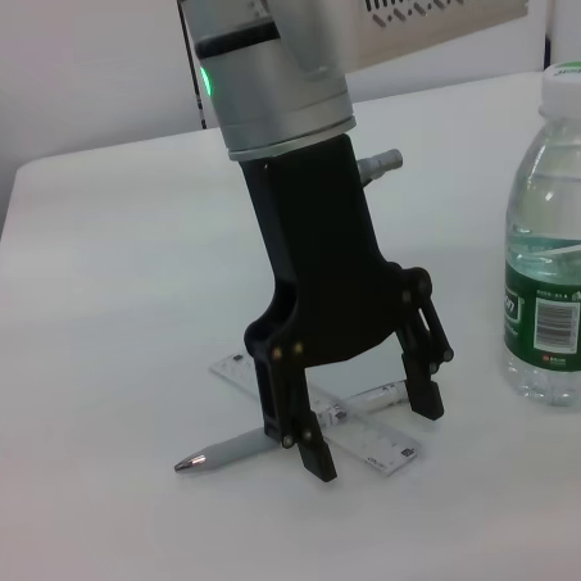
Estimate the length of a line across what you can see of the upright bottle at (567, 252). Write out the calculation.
Actual span ≈ 17.7 cm
Endpoints: (560, 405), (577, 63)
Span in the image = √((577 - 560)² + (405 - 63)²) = 342 px
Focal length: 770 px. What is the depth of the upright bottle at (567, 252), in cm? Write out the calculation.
Distance = focal length · actual span / span in the image = 770 · 17.7 / 342 = 39.9 cm
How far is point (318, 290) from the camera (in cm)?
32.0
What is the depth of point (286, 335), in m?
0.32
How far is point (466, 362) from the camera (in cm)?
46.1
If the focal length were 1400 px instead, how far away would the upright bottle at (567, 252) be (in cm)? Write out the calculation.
Distance = focal length · actual span / span in the image = 1400 · 17.7 / 342 = 72.5 cm
